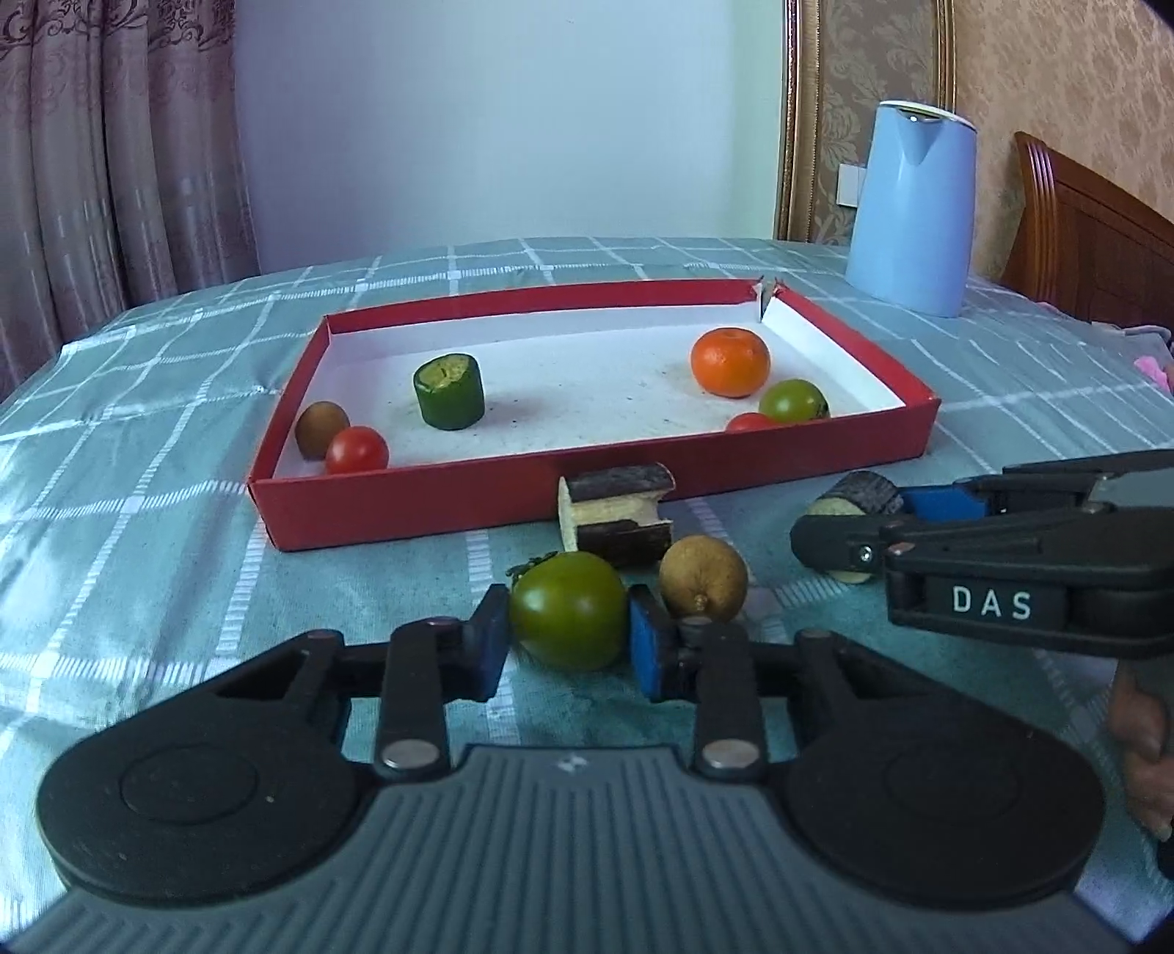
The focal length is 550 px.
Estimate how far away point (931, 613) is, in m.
0.106
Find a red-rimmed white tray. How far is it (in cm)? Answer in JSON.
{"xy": [585, 369], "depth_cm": 32.1}
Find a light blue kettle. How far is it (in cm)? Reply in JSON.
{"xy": [915, 216], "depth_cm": 45.1}
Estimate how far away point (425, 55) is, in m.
0.898
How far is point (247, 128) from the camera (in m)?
0.954
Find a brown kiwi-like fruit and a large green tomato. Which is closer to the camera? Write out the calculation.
Brown kiwi-like fruit: pixel (323, 419), depth ≈ 23.3 cm
Large green tomato: pixel (569, 607), depth ≈ 13.3 cm
Comparison: 13.3 < 23.3
Closer: large green tomato
